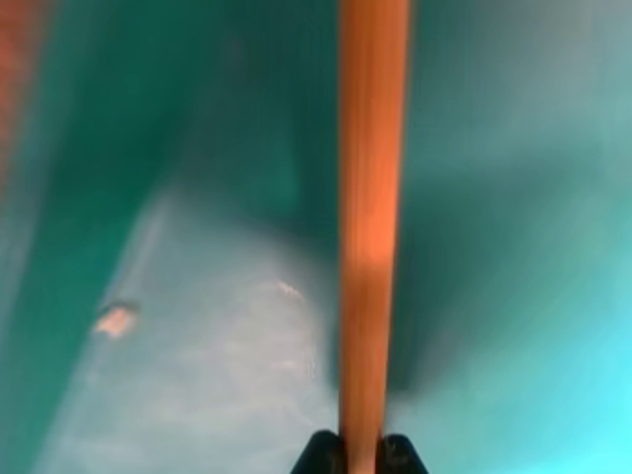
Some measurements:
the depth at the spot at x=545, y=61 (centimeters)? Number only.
7

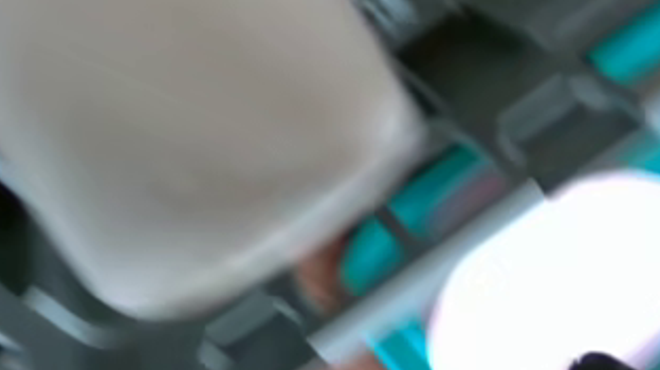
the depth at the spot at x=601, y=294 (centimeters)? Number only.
32

